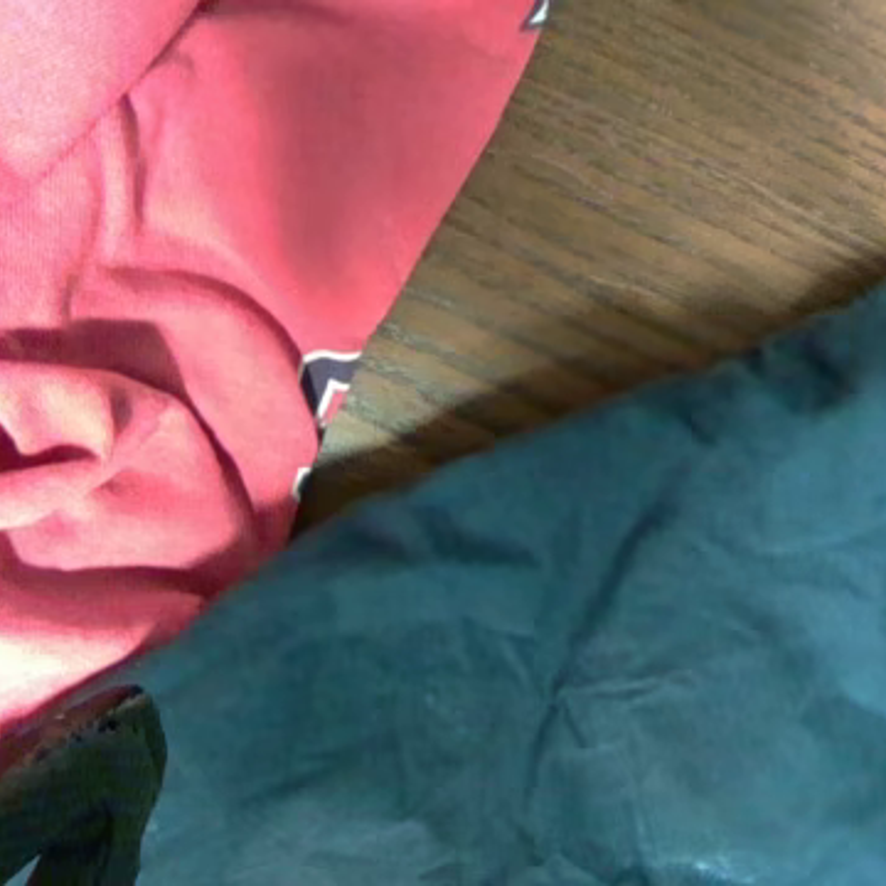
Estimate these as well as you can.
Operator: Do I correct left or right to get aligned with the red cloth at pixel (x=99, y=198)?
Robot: Left
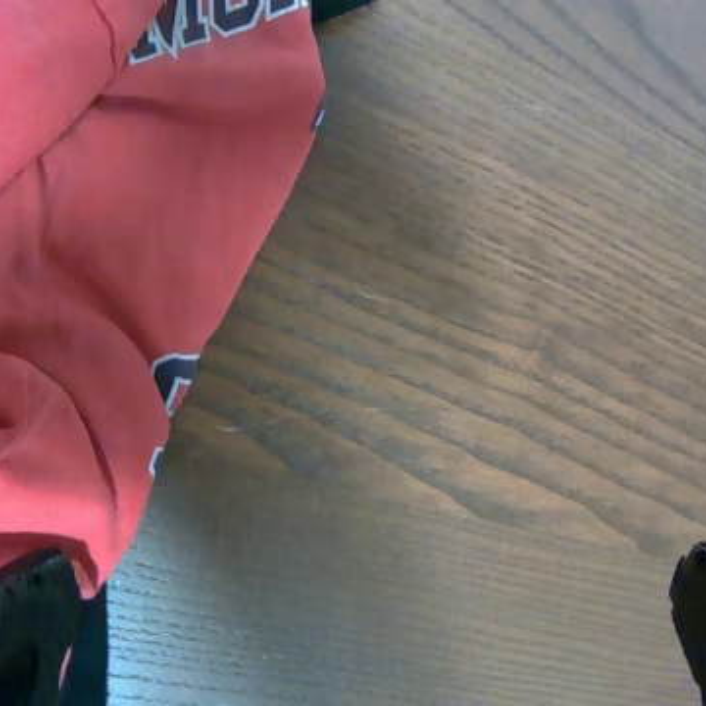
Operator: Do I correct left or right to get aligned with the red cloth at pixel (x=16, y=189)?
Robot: Left
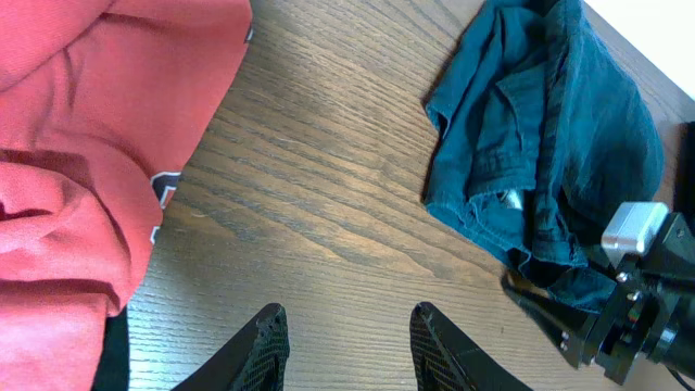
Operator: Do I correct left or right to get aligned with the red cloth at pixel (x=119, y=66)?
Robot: Left
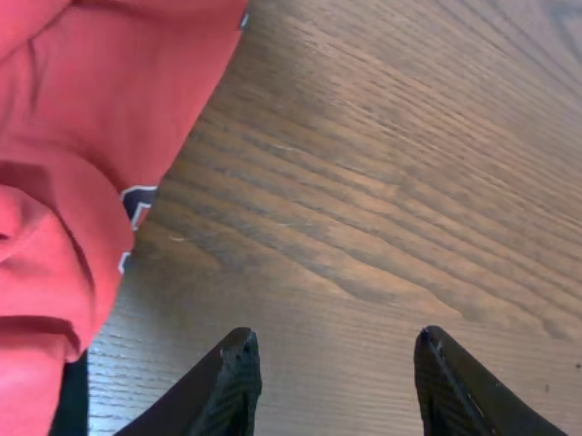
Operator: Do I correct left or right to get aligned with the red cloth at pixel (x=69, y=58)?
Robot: Left
